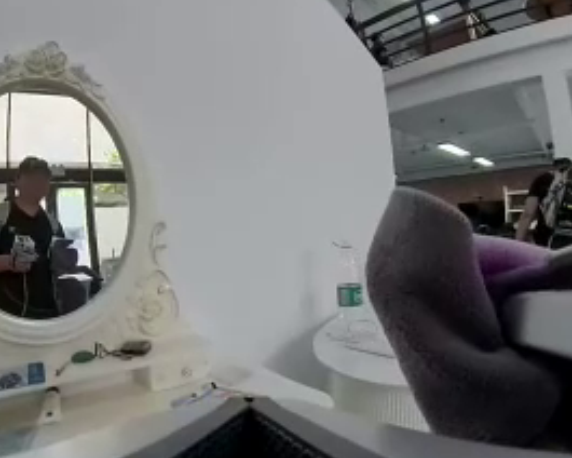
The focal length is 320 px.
The spot at pixel 318,353 sits 37.1 inches from the camera.
The spot at pixel 320,236 sits 51.3 inches from the camera.
The spot at pixel 128,230 sits 30.4 inches from the camera.
The spot at pixel 173,44 sits 33.5 inches from the camera.
The spot at pixel 521,52 sits 110.4 inches from the camera.
The spot at pixel 221,206 sits 37.6 inches from the camera.
The picture puts the spot at pixel 262,72 at a depth of 43.7 inches.
